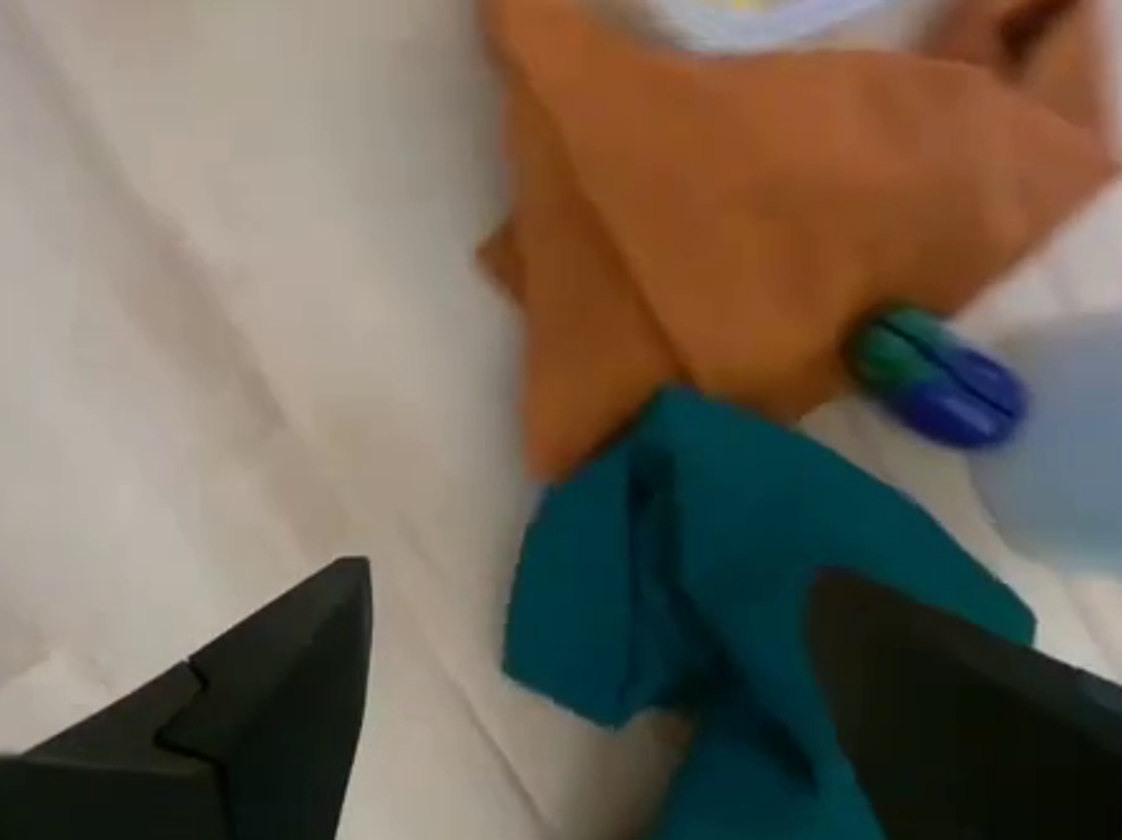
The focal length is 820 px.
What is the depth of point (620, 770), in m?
0.27
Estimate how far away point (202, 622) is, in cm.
25.0
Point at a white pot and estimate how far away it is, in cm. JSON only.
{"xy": [1085, 481], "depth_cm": 24.8}
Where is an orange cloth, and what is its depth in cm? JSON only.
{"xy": [755, 192], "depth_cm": 21.7}
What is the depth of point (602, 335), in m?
0.23
